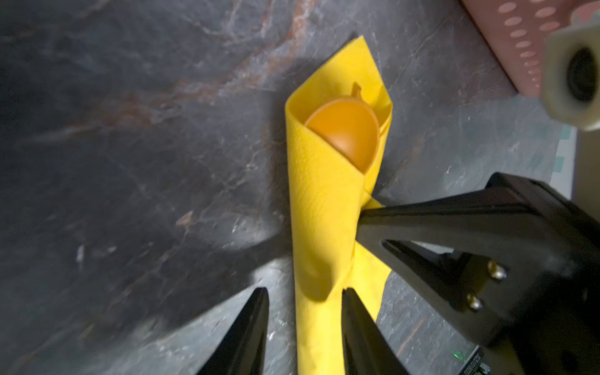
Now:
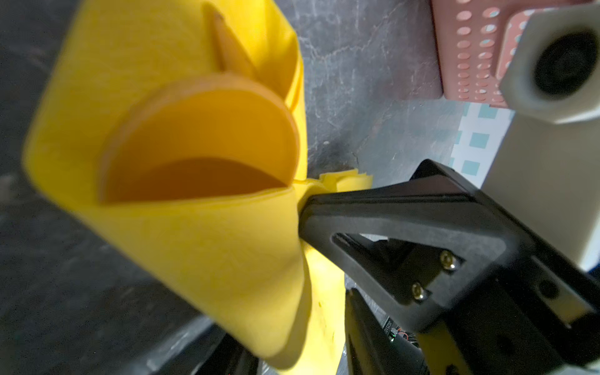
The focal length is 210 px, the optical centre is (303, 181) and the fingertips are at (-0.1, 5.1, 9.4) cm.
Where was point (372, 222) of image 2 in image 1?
[412, 231]
